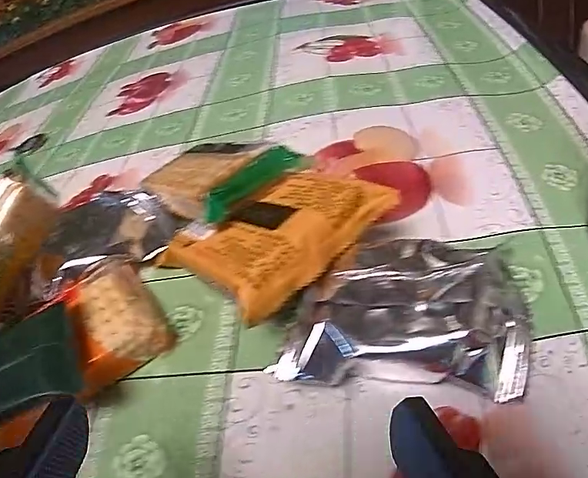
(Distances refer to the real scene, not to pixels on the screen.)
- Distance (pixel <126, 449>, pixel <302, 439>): 2.7 inches
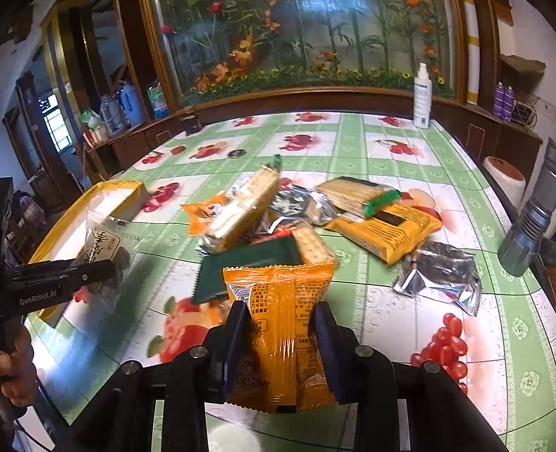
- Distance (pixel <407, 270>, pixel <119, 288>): 10.9 inches
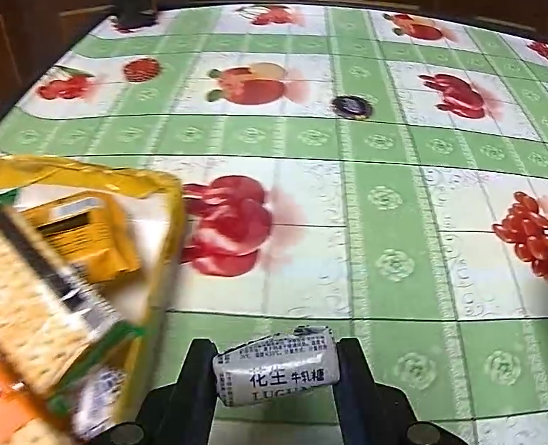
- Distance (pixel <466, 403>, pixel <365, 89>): 12.0 inches
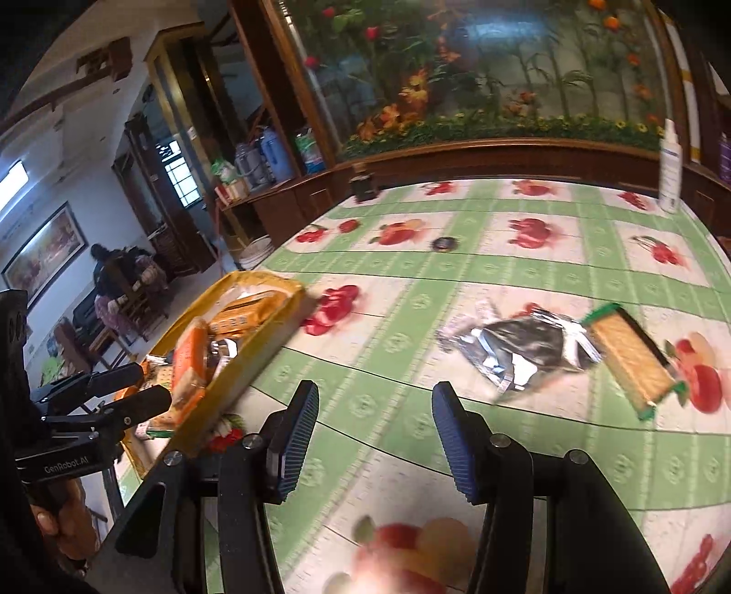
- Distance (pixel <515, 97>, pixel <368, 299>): 46.4 inches
